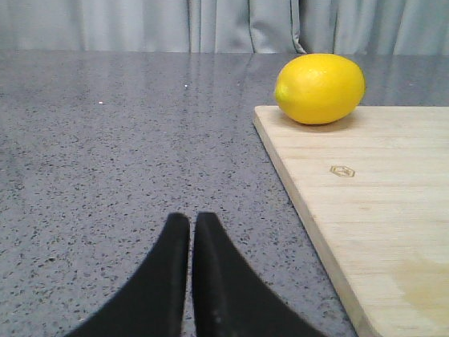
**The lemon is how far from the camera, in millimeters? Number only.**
335

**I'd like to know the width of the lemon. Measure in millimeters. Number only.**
79

